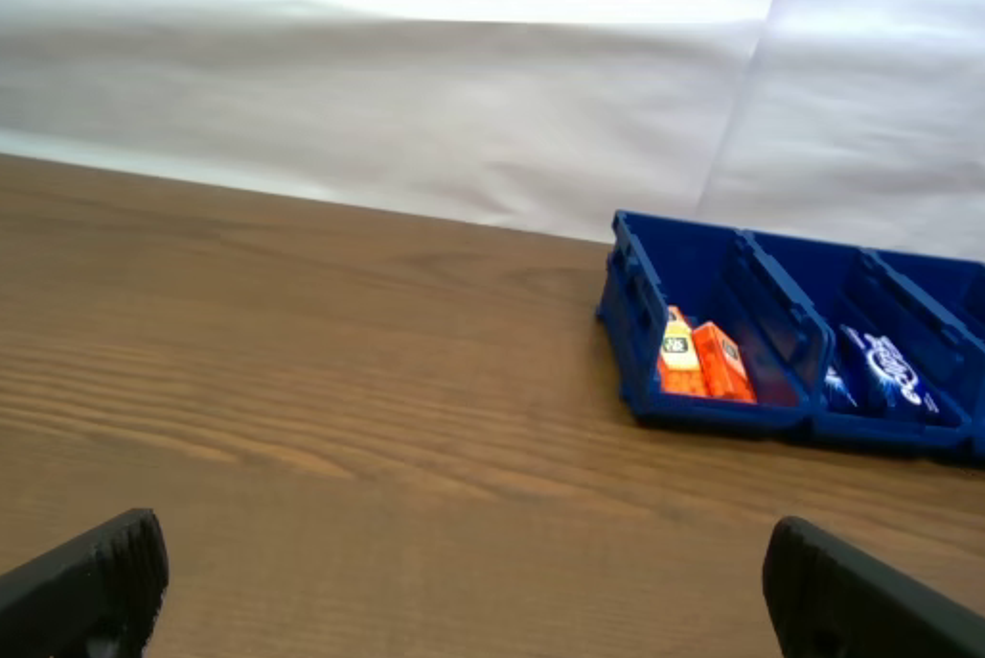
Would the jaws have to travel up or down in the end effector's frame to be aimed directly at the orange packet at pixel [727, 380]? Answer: down
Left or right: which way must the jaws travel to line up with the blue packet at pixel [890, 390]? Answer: right
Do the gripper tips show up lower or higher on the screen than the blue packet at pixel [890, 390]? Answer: Lower
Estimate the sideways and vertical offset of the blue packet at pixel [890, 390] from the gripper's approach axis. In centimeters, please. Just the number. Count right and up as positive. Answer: 25, -13
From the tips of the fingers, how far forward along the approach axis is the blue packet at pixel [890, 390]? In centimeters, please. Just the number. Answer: 26
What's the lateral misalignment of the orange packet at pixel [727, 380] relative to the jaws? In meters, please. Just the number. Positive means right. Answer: 0.15
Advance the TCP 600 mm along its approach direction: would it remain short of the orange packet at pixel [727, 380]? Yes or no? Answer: No
